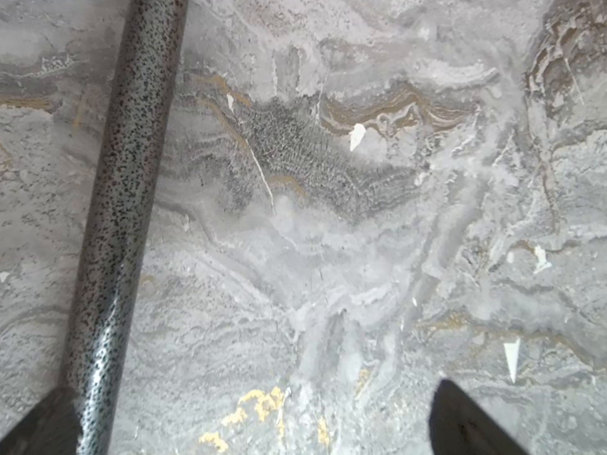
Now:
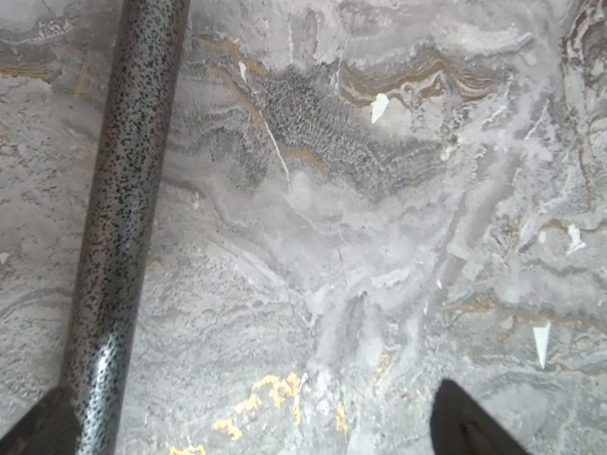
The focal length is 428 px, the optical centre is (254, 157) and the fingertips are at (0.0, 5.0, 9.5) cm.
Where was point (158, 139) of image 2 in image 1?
[151, 166]
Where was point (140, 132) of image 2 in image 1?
[135, 159]
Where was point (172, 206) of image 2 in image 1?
[164, 228]
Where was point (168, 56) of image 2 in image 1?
[161, 91]
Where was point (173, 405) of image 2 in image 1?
[162, 419]
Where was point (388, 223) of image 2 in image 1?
[365, 244]
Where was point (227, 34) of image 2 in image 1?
[216, 69]
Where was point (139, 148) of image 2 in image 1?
[133, 175]
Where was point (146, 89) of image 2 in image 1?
[141, 121]
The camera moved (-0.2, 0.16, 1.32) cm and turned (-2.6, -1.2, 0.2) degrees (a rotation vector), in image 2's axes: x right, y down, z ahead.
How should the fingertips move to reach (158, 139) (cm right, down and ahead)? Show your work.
Same point in image 1: (151, 166)
Lens distortion: small
Corrected for the turn = (151, 166) rotated by (2.6, 1.2, -0.2) degrees = (160, 147)
Disparity in y = 147 - 139 = 8 px, too small to triangulate
Depth by eye: about 14.0 cm
Right of the camera = (x - centre x) * depth / focal length = (158 - 254) * 14.0 / 428 = -3.1 cm
Down from the camera = (y - centre y) * depth / focal length = (139 - 157) * 14.0 / 428 = -0.6 cm
Offset = (right, down, depth) - fingertips = (-3.1, -0.6, 14.0) - (0.0, 5.0, 9.5) = (-3.1, -5.6, 4.5) cm
Between the fingers? no
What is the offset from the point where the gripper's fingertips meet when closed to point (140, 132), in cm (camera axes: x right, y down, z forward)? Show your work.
Same point in image 1: (135, 159)
Lens distortion: small
Corrected for the turn = (135, 159) rotated by (2.6, 1.2, -0.2) degrees = (144, 140)
Disparity in y = 140 - 132 = 8 px, too small to triangulate
Depth by eye: about 13.6 cm
Right of the camera = (x - centre x) * depth / focal length = (140 - 254) * 13.6 / 428 = -3.6 cm
Down from the camera = (y - centre y) * depth / focal length = (132 - 157) * 13.6 / 428 = -0.8 cm
Offset = (right, down, depth) - fingertips = (-3.6, -0.8, 13.6) - (0.0, 5.0, 9.5) = (-3.6, -5.8, 4.1) cm
Between the fingers? no
